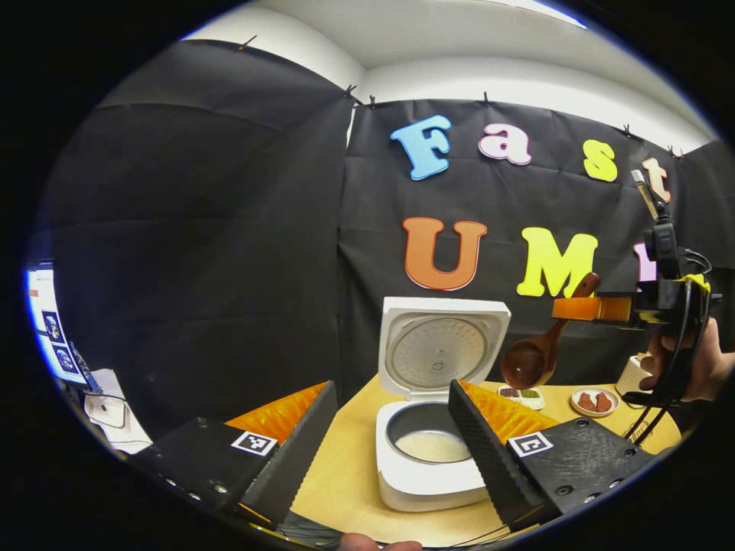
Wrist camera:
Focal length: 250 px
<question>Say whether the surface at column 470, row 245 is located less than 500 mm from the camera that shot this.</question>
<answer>No.</answer>
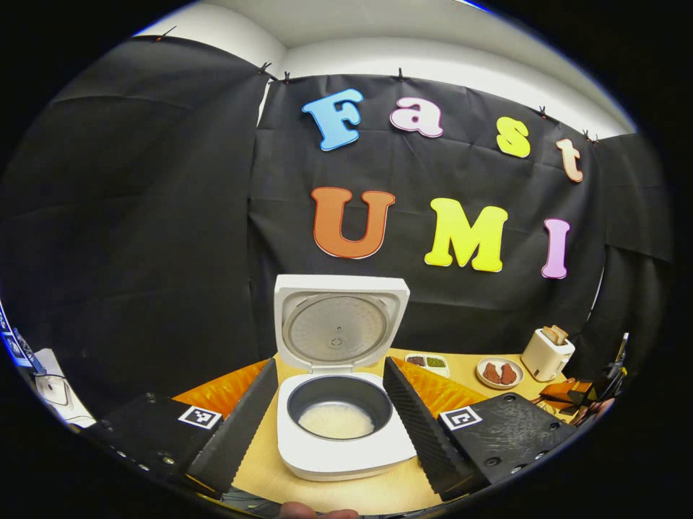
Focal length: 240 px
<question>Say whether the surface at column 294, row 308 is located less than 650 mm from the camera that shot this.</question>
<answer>Yes.</answer>
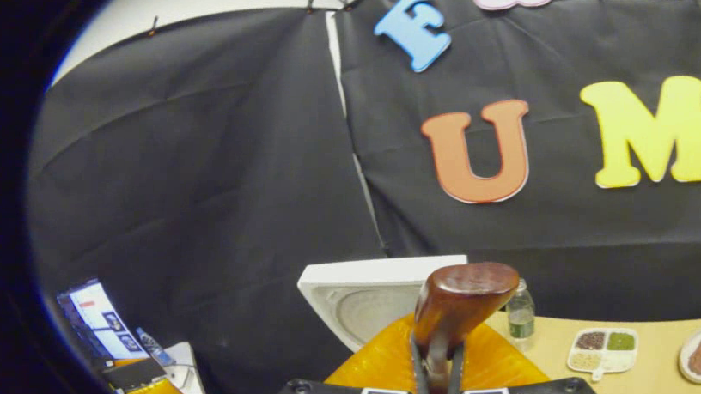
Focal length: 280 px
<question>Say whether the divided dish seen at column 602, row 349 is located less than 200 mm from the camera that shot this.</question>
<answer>No.</answer>
